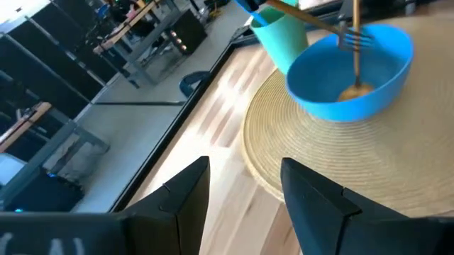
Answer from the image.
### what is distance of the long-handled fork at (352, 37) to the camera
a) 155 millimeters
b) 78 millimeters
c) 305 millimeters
c

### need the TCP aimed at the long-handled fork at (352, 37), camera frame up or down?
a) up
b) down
a

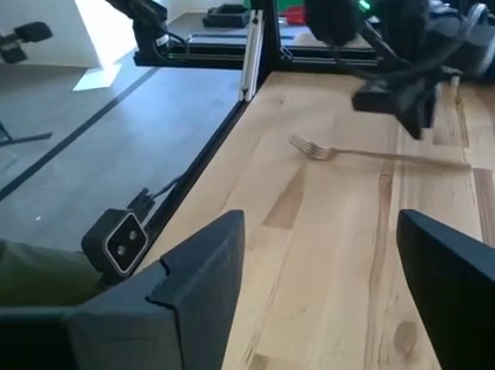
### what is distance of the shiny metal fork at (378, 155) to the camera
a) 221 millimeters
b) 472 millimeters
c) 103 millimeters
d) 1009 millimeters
b

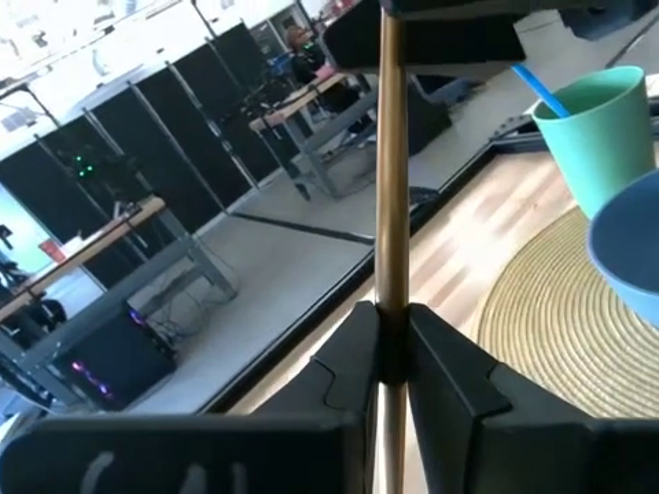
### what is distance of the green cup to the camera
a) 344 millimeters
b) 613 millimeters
a

